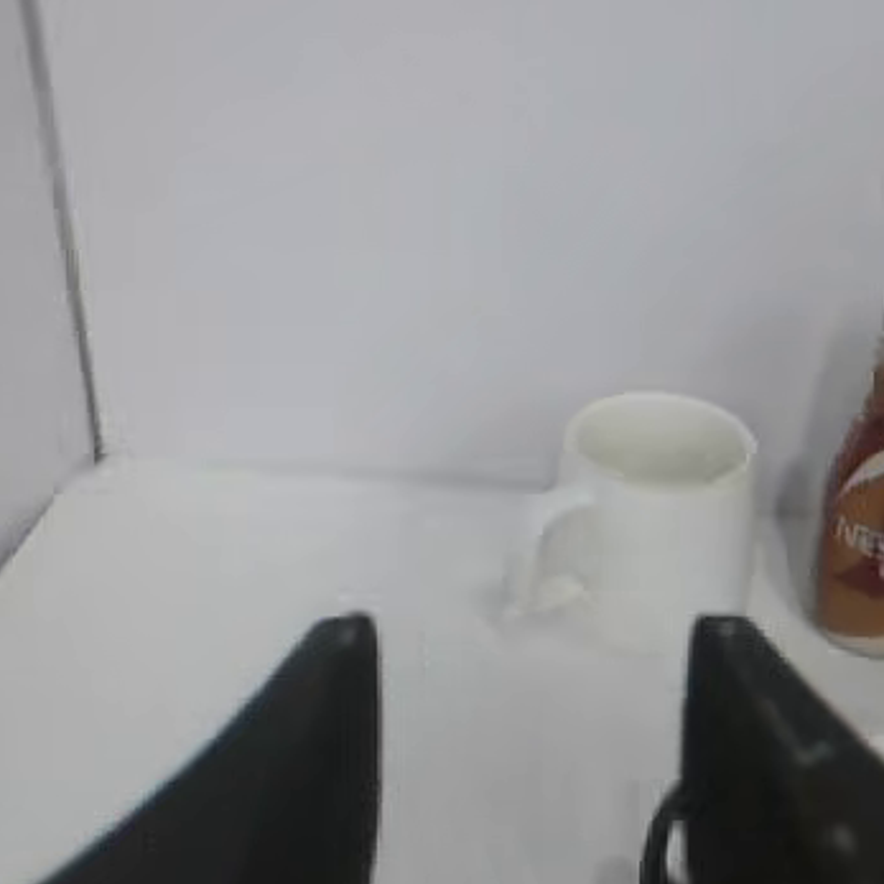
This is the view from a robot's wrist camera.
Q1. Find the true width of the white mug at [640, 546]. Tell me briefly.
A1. The white mug at [640, 546] has a width of 0.094 m.

